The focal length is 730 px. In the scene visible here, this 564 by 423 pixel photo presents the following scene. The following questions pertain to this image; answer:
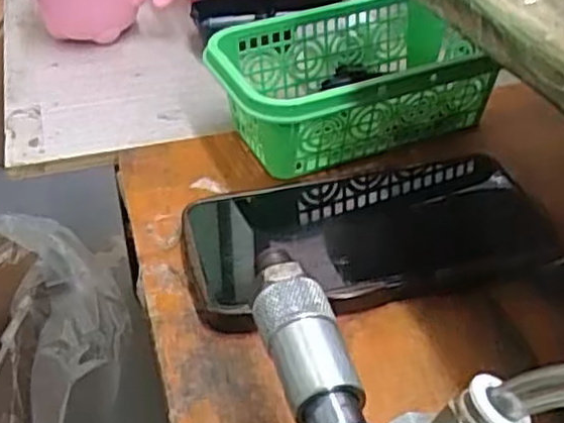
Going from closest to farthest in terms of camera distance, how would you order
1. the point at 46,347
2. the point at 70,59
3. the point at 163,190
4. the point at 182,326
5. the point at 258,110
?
the point at 182,326
the point at 258,110
the point at 163,190
the point at 70,59
the point at 46,347

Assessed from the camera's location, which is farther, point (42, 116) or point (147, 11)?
point (147, 11)

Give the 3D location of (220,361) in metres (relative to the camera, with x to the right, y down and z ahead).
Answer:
(-0.026, 0.061, 0.303)

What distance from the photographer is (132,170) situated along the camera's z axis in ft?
1.324

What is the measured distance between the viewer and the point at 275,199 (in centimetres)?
40.1

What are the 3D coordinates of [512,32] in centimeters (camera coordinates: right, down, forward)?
(7.5, -5.9, 24.3)

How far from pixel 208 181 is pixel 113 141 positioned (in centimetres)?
7.5

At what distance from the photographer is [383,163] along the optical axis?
1.306 feet

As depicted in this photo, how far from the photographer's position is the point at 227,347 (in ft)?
1.013

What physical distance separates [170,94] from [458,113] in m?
0.177

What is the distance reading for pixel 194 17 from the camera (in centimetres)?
50.9

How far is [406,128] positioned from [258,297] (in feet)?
0.661

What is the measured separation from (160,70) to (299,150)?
15.5 centimetres

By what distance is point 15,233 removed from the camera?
0.728 m

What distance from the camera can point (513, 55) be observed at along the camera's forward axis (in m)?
0.247

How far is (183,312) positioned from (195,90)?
0.185 metres

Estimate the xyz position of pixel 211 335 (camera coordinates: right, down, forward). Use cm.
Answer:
(-3.0, 5.2, 31.3)

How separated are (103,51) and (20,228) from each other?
0.294 meters

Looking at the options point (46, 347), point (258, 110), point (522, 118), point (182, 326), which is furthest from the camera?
point (46, 347)

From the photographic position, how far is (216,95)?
45.9cm

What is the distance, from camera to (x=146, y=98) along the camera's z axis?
1.517 feet

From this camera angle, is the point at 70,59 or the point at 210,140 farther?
the point at 70,59

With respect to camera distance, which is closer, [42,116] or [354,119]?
[354,119]
